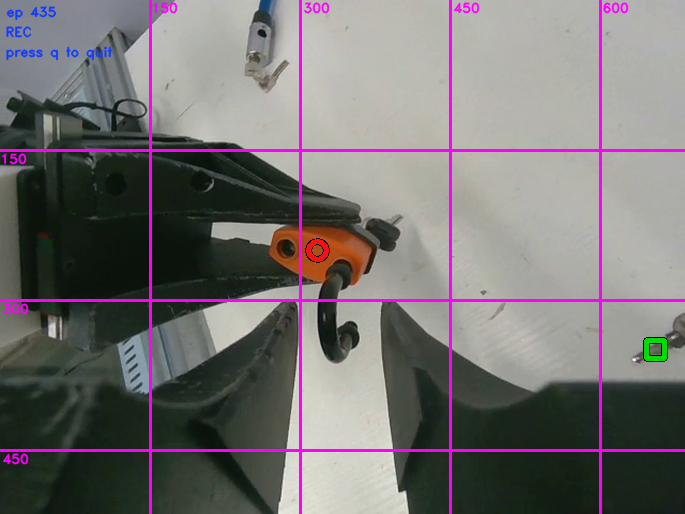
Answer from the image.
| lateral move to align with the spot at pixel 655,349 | right by 7.2 inches |
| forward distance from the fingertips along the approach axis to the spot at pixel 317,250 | 1.4 inches |
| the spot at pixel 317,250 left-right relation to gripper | left |
